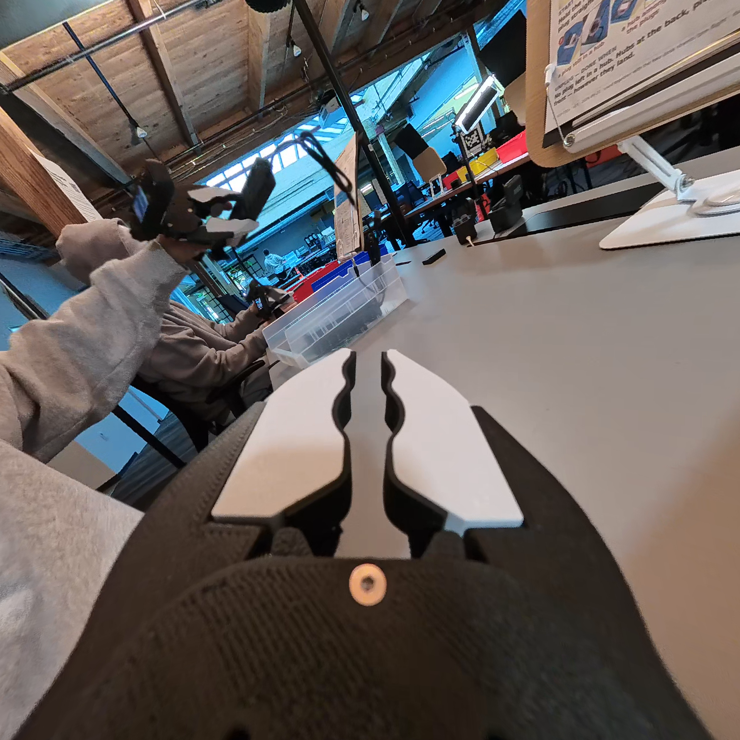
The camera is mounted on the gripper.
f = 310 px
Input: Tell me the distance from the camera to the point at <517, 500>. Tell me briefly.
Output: The depth is 6.9 cm.
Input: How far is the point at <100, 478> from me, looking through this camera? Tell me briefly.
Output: Estimated at 330.8 cm.
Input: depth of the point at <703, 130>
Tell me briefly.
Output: It's about 214.0 cm away.
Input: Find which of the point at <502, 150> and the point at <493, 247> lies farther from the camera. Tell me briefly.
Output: The point at <502, 150> lies farther out.
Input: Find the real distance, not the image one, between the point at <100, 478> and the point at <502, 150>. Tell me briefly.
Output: 472.7 cm
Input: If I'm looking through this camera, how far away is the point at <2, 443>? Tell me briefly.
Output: Around 28.3 cm.
